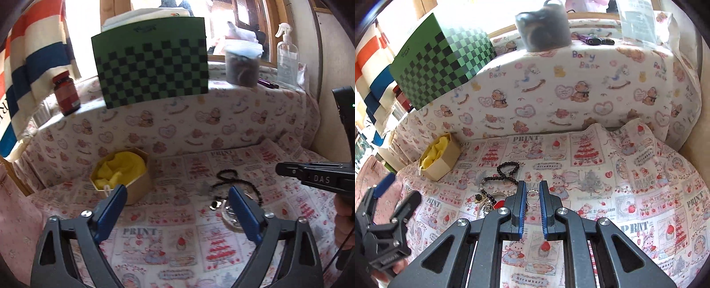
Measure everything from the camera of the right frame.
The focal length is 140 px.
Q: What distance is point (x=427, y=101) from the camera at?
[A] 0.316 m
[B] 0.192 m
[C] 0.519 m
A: B
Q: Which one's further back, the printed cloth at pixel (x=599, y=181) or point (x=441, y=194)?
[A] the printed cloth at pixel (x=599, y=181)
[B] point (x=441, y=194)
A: B
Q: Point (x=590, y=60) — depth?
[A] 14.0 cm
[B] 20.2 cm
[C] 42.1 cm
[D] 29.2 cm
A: A
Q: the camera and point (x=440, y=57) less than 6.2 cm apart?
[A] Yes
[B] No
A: B
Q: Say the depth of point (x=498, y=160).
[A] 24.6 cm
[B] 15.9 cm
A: A
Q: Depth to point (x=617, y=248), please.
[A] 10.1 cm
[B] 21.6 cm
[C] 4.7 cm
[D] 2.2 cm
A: C
